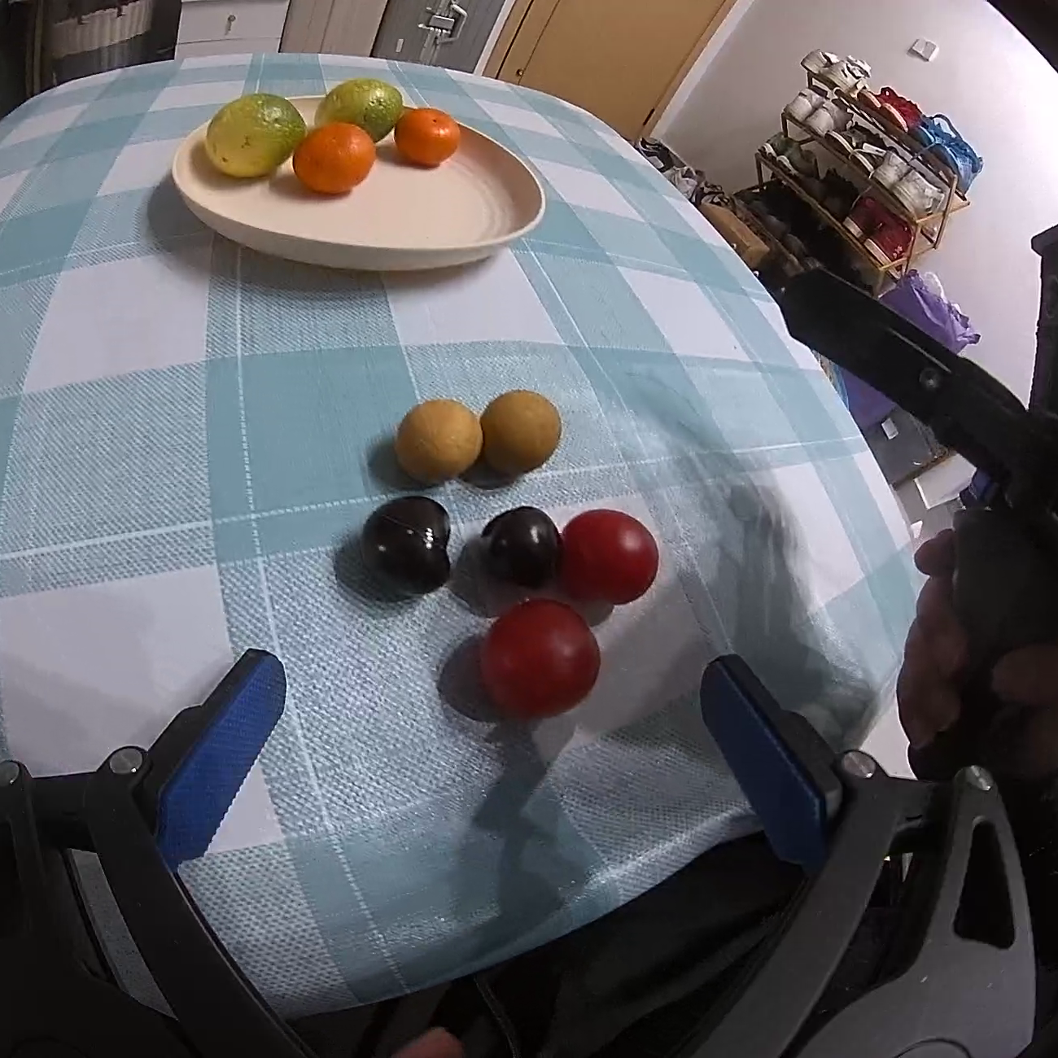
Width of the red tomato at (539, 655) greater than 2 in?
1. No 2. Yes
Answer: 1
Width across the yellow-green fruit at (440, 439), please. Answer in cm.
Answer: 2.7 cm
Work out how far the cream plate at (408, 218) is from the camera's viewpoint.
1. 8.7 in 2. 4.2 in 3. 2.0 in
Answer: 1
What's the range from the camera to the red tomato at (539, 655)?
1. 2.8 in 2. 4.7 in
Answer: 2
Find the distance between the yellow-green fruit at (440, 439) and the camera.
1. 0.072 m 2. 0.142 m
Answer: 2
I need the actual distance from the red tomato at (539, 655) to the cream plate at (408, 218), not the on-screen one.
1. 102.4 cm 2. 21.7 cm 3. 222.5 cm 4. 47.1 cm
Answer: 2
